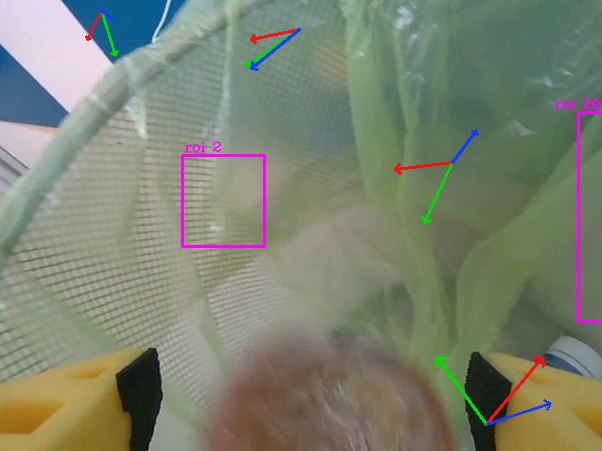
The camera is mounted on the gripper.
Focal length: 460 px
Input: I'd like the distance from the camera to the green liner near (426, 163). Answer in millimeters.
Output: 238 millimetres
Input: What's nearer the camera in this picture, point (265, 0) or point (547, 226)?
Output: point (265, 0)
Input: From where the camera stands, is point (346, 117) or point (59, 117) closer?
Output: point (346, 117)
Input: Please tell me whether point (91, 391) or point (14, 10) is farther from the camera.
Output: point (14, 10)
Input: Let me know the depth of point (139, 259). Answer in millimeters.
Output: 191 millimetres
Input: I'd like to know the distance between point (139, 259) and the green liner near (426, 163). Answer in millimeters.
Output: 148 millimetres
